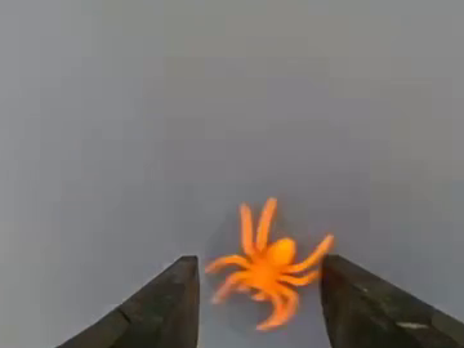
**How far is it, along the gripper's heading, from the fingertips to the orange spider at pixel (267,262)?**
10 millimeters

